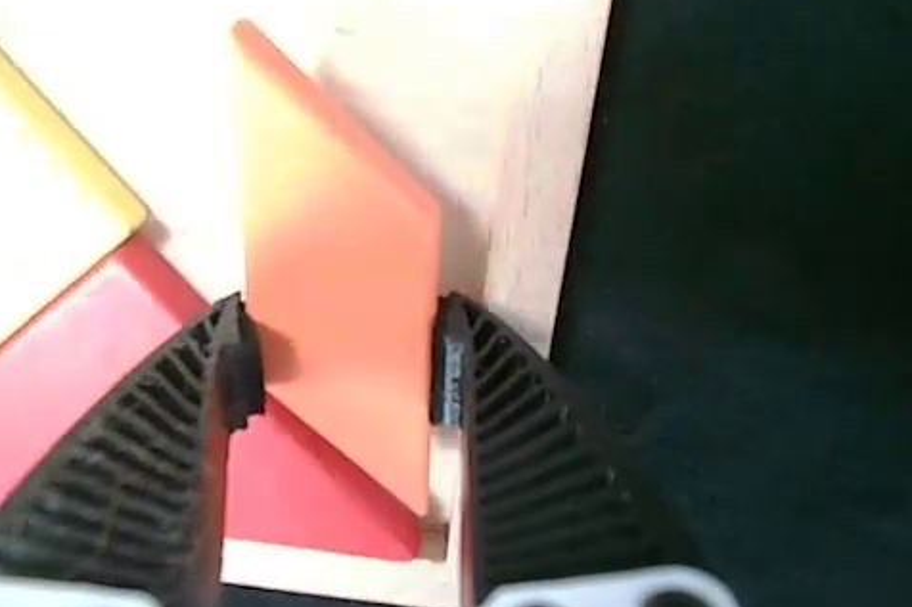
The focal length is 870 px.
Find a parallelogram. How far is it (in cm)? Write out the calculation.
Location: (342, 259)
Opposite edges: (248, 272), (440, 264)
Size in the image = sqrt((440 - 248)^2 + (272 - 264)^2) = 192 px
Actual size: about 2.7 cm
Depth = focal length * actual size / size in the image = 870 * 2.7 / 192 = 12.2 cm
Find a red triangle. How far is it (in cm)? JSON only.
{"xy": [16, 403], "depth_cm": 14.7}
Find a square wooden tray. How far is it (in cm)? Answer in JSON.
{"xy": [550, 48], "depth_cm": 12.2}
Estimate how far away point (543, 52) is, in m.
0.122
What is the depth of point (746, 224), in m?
0.130
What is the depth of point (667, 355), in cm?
13.9
